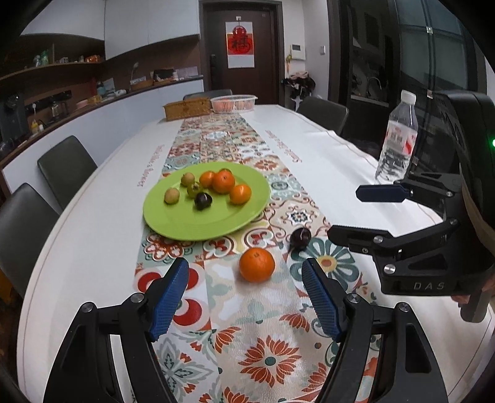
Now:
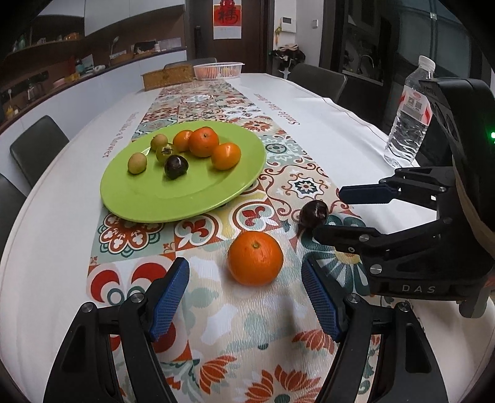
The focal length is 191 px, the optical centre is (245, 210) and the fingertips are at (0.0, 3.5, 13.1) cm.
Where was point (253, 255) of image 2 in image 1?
[254, 261]
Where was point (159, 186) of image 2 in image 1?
[190, 214]
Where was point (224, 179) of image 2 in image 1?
[239, 211]
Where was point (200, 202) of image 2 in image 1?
[221, 228]
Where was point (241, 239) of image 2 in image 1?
[248, 252]
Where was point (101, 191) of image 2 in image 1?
[144, 215]
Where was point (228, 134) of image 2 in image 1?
[242, 175]
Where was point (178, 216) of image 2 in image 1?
[206, 237]
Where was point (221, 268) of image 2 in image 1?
[235, 271]
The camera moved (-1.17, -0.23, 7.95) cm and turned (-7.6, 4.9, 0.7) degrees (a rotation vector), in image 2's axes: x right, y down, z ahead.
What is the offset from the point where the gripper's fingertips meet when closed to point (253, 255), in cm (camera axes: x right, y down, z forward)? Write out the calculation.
In image 1: (254, 261)
Lens distortion: small
Corrected for the turn = (254, 261) rotated by (7.6, -4.9, -0.7) degrees = (238, 235)
Shift in y = 235 - 255 = -20 px
Pixels from centre = 235 - 210 = 25 px
Depth = (focal length * move down - pixels from centre * move ahead) / shift = (191 * (-0.23) - 25 * 7.95) / (-20) = (-43.93 - 198.75) / (-20) = -242.68 / (-20) = 12.1 cm
Right of the camera = (x - centre x) * depth / focal length = (253 - 245) * 12.1 / 191 = 0.5 cm
Down from the camera = (y - centre y) * depth / focal length = (255 - 210) * 12.1 / 191 = 2.9 cm
From the fingertips = (right, down, depth) - fingertips = (0.5, 2.9, 12.1) - (0.0, 3.5, 13.1) = (0.5, -0.6, -1.0) cm
Between the fingers? yes
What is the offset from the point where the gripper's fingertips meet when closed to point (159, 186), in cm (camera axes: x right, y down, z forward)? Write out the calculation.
In image 1: (190, 214)
Lens distortion: too large to triangulate
Depth ≈ 20.5 cm
Right of the camera ≈ -10.0 cm
Down from the camera ≈ -2.9 cm
From the fingertips = (right, down, depth) - fingertips = (-10.0, -2.9, 20.5) - (0.0, 3.5, 13.1) = (-10.0, -6.4, 7.4) cm
Between the fingers? no
